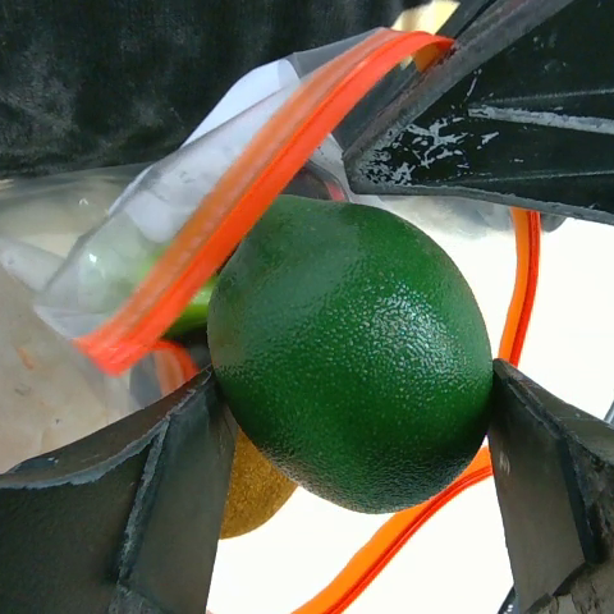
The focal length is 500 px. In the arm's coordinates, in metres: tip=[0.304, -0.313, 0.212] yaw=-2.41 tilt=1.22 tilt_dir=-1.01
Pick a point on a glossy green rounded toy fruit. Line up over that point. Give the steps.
Glossy green rounded toy fruit: at (349, 348)
Where the gripper would land: (364, 372)
Offset right in the image ≈ -0.021 m
Offset up in the image ≈ -0.004 m
Image right, in the arm's axes = (cos(yaw), sin(yaw)) = (cos(-2.41), sin(-2.41)) = (-0.744, -0.668)
Image up, in the arm's axes = (-sin(yaw), cos(yaw)) = (0.668, -0.744)
Move = offset right * image right + offset up * image up = -0.021 * (-0.744, -0.668) + (-0.004) * (0.668, -0.744) = (0.013, 0.017) m
Target = tip + move = (0.304, -0.313) + (0.013, 0.017) = (0.317, -0.296) m
Length of the move = sqrt(0.013^2 + 0.017^2) = 0.021 m
Lined up to begin with (within 0.02 m)? 0.021 >= 0.02, so no
